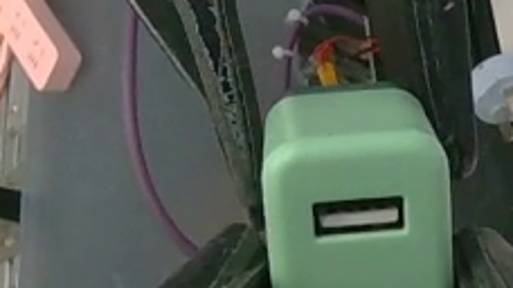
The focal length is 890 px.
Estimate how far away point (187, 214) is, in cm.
63.1
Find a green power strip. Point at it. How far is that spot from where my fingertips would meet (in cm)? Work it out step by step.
Where the fingertips would meet: pixel (359, 230), depth: about 14.9 cm
Green power strip: pixel (358, 169), depth: about 12.0 cm
Ahead = object depth - fingertip depth = 12.0 - 14.9 = -2.9 cm
Right of the fingertips: about 0.0 cm
Down from the fingertips: about -1.2 cm
Total distance = sqrt(ahead^2 + right^2 + down^2) = sqrt((-2.9)^2 + 0.0^2 + (-1.2)^2) = 3.1 cm
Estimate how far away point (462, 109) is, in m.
0.153
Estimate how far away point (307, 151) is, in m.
0.120
